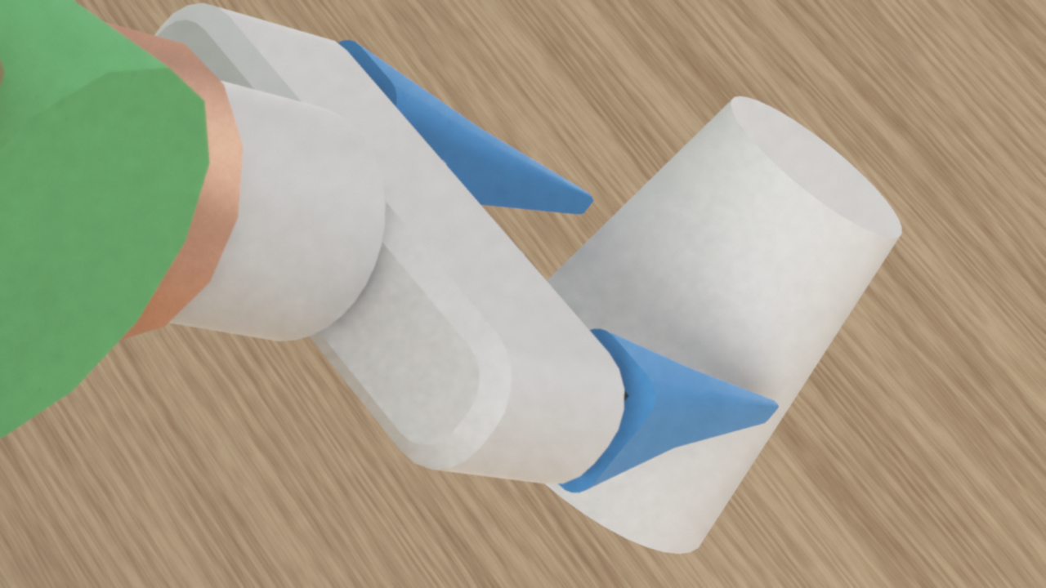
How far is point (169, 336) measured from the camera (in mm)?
2292

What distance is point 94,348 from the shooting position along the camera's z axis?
0.662 m

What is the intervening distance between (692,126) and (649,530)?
5.577ft

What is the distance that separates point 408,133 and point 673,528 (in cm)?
15.0

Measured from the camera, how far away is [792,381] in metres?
0.874

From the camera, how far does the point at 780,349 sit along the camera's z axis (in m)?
0.862

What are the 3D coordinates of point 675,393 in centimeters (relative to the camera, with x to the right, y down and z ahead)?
(3.6, 2.4, 77.9)

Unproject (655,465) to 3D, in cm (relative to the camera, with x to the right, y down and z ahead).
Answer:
(3.5, 4.6, 86.6)

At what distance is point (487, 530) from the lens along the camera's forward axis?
2.211 m

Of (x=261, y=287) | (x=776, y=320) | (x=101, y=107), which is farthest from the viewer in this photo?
(x=776, y=320)

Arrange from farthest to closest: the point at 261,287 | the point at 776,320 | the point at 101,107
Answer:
the point at 776,320, the point at 261,287, the point at 101,107

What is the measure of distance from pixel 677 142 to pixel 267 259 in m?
1.850

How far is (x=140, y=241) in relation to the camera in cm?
65.3

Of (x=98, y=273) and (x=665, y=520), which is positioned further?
(x=665, y=520)

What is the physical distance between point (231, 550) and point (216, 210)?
1.497 metres

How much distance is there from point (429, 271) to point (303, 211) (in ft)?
0.120

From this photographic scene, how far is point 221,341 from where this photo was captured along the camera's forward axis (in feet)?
7.535

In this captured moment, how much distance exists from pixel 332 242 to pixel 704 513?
20.1 cm

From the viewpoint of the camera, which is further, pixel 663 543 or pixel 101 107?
pixel 663 543

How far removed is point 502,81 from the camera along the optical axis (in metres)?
2.560

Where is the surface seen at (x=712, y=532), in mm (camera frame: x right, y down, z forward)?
(130, 164, 2248)

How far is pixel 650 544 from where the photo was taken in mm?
878

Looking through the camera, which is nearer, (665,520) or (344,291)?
(344,291)
